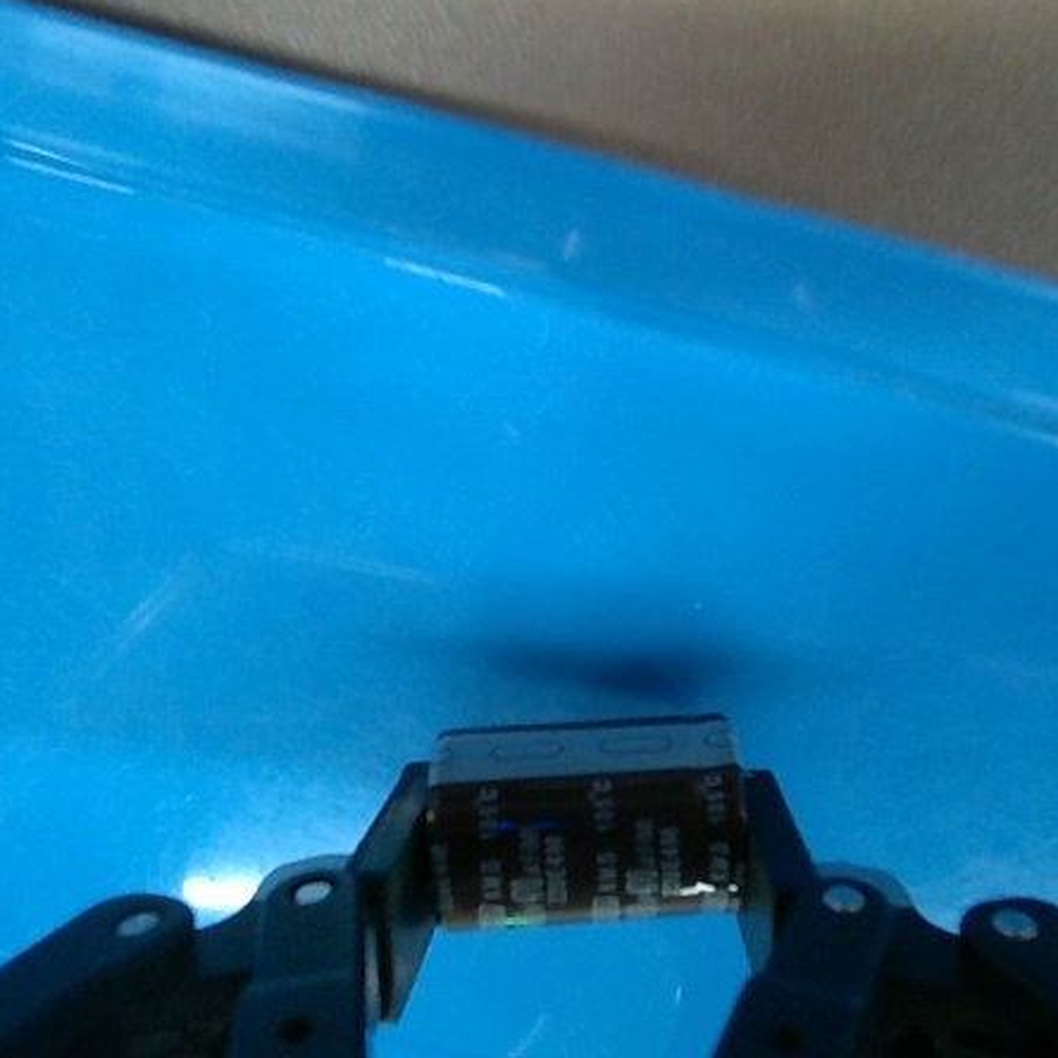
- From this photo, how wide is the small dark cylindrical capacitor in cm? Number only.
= 2.9
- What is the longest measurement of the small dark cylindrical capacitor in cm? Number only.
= 4.7
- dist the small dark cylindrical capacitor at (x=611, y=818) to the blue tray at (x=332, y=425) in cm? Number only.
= 7.5
